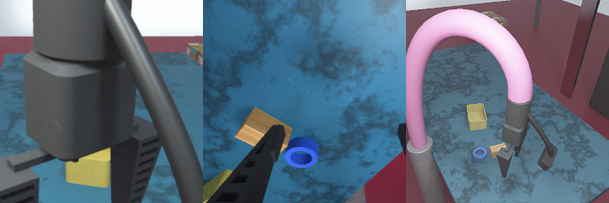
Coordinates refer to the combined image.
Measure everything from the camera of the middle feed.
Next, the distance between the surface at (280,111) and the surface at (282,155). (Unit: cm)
9.1 cm.
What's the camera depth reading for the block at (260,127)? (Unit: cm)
24.8 cm.
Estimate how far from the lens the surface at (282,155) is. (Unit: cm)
31.9 cm.
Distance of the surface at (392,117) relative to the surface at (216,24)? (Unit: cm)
23.7 cm.
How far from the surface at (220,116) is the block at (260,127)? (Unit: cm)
7.1 cm.
